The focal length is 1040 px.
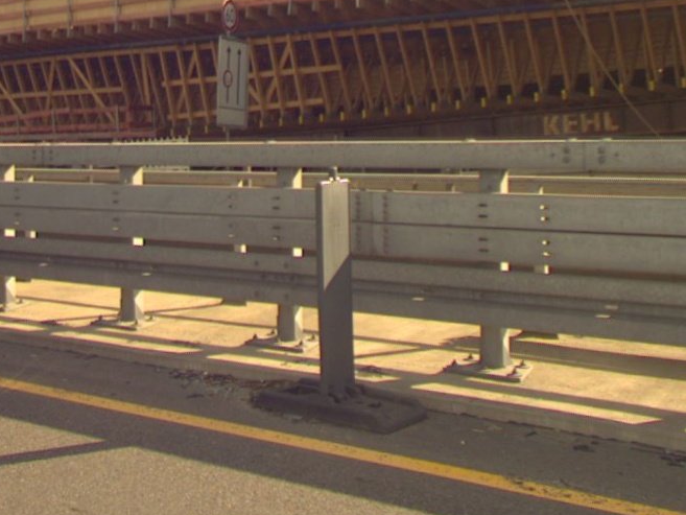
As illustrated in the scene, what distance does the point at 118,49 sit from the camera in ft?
95.1

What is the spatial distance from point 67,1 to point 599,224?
81.3 ft

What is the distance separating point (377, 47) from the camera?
85.4 ft

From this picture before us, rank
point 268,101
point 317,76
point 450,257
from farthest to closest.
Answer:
point 317,76 → point 268,101 → point 450,257

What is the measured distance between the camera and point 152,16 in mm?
26513

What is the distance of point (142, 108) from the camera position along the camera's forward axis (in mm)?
32921

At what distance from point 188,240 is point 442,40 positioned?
72.2 ft

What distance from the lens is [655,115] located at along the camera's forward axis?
24158 mm

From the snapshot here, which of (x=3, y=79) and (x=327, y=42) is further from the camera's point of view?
(x=3, y=79)

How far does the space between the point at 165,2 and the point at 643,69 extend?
1162 cm

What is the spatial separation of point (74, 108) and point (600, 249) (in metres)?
30.5

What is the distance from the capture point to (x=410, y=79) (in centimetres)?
2618

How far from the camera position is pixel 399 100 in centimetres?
2706

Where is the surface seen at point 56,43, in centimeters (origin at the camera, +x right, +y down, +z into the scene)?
(-824, -599, 2917)

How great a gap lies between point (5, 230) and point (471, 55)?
21.6 m

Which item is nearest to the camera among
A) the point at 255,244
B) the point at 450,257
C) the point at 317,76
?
the point at 450,257

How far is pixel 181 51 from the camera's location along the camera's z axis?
1131 inches

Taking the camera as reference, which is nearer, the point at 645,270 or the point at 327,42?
the point at 645,270

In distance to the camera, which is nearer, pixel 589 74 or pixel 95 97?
pixel 589 74

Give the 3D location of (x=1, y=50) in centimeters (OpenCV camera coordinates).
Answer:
(-1033, -606, 3026)

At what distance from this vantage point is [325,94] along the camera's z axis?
89.8 feet

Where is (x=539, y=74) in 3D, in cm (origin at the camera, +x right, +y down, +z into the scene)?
(434, -408, 2486)

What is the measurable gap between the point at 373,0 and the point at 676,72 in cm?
702
